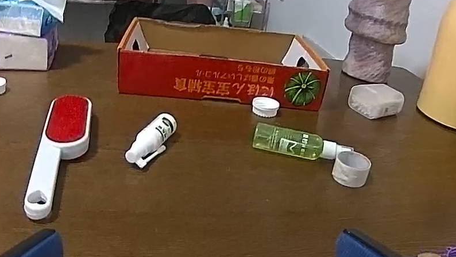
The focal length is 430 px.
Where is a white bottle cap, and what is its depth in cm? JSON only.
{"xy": [351, 168], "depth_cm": 49.2}
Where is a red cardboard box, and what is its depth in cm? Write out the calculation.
Location: (162, 58)
Edges: (118, 54), (329, 74)
Span in pixels = √((329 − 118)² + (74 − 54)²) = 212 px
True span ≈ 33.5 cm
Distance = focal length × true span / span in pixels = 430 × 33.5 / 212 = 67.9 cm
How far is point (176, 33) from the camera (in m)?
0.86
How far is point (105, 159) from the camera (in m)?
0.50
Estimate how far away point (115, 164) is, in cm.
49.2
